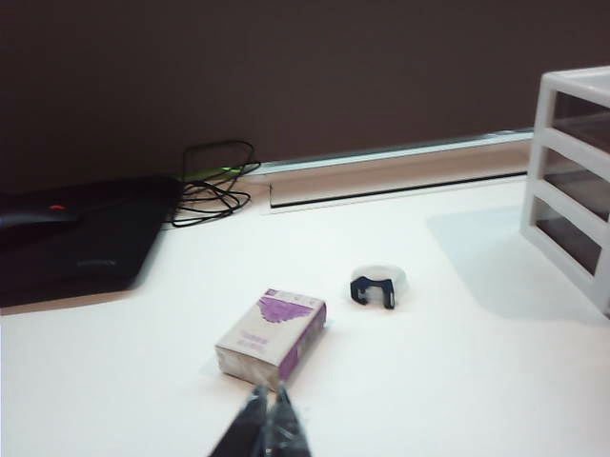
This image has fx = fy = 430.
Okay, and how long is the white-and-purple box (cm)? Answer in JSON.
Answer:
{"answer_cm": 7.7}
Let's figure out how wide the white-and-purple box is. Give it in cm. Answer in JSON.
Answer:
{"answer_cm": 5.5}
